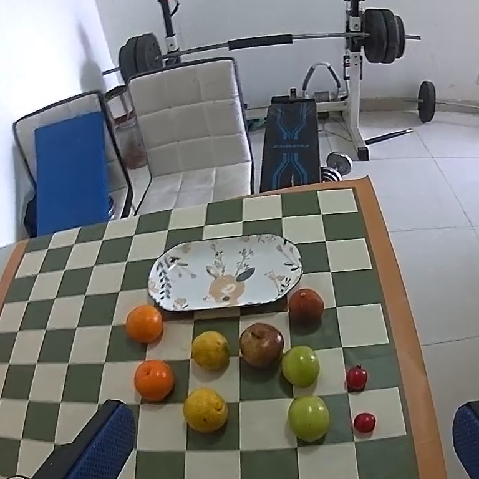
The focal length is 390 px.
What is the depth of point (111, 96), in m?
1.82
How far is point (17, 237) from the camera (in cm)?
115.2
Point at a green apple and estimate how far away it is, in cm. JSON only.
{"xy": [307, 411], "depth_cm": 48.1}
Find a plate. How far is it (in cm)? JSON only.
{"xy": [241, 270], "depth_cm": 66.9}
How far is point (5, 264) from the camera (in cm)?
74.8
